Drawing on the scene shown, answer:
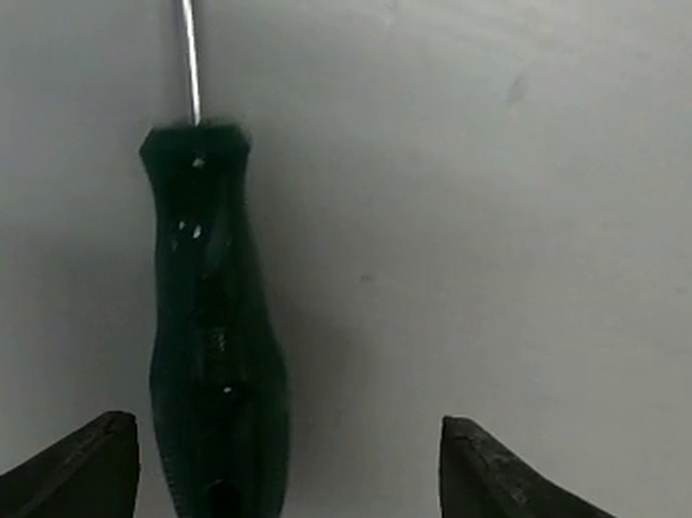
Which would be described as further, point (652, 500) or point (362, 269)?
point (652, 500)

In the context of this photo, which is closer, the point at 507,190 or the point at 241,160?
the point at 241,160

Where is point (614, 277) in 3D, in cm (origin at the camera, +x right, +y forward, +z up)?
(6.5, 19.6, -0.5)

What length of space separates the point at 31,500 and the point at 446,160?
120 mm

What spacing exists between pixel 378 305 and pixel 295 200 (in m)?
0.033

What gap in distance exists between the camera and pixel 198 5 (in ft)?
0.556

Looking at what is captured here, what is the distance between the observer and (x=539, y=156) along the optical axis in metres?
0.185

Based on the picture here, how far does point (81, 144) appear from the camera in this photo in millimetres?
176

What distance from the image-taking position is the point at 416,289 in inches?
7.59

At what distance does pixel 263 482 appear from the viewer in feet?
0.578

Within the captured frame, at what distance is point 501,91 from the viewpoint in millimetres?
180

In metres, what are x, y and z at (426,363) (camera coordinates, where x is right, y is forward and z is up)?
(0.020, 0.199, -0.027)

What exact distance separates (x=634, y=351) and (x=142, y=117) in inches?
5.22

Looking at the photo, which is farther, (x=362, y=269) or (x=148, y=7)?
(x=362, y=269)

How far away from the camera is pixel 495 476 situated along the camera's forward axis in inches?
4.21

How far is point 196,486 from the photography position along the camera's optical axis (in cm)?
17.2

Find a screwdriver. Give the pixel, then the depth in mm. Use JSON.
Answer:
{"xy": [212, 345], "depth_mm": 162}

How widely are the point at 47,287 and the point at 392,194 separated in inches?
3.31
